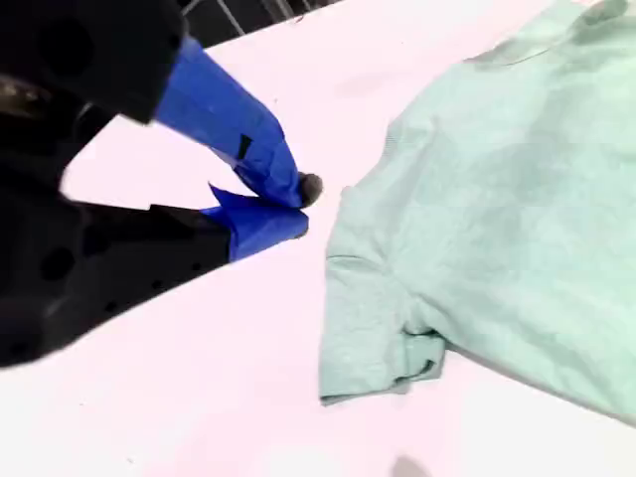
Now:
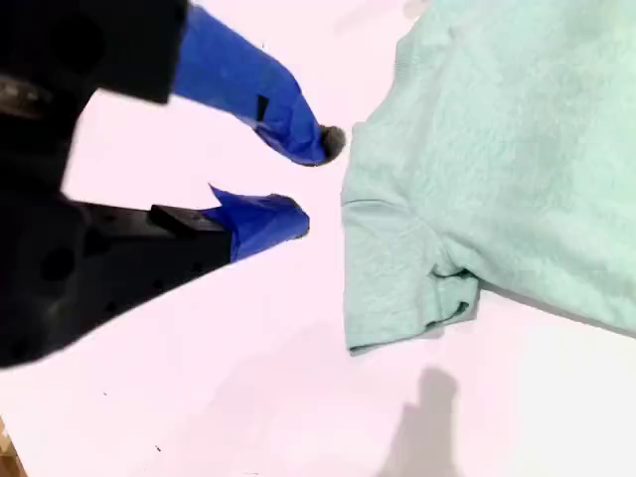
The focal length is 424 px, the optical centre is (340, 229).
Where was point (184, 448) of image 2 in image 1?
[149, 454]
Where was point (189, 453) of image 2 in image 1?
[153, 459]
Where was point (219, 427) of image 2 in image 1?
[186, 435]
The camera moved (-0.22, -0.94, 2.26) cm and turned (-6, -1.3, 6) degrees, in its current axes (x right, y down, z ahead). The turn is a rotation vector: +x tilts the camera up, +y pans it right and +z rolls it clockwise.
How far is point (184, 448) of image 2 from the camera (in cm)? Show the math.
In image 1: (149, 454)
Lens distortion: too large to triangulate
Depth by eye: about 24.0 cm
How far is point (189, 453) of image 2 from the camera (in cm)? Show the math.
In image 1: (153, 459)
Lens distortion: too large to triangulate
Depth by eye: about 23.5 cm
